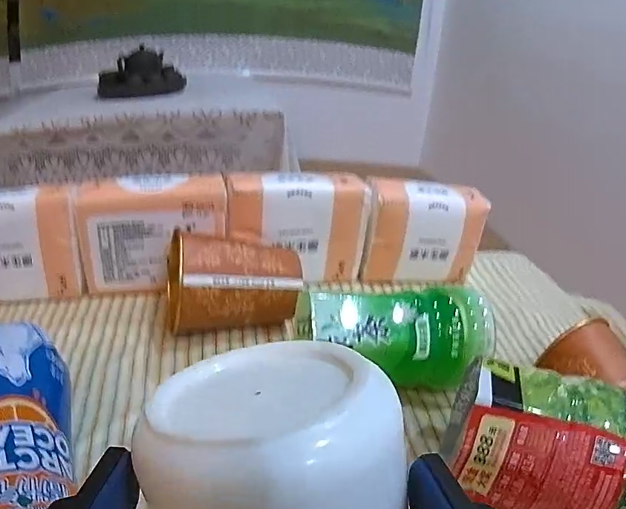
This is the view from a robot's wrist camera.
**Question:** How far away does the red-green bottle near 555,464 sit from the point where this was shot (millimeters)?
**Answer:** Around 163 millimeters.

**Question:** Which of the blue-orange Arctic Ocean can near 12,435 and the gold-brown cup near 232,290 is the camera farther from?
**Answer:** Farther: the gold-brown cup

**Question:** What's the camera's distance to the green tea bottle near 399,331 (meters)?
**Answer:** The green tea bottle near 399,331 sits about 0.257 meters away.

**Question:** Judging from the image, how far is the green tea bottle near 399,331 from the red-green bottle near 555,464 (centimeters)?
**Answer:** I get 11.8 centimeters.

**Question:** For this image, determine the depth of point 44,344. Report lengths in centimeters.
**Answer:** 20.2 centimeters, roughly.

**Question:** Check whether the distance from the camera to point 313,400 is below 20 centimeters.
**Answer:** Yes.

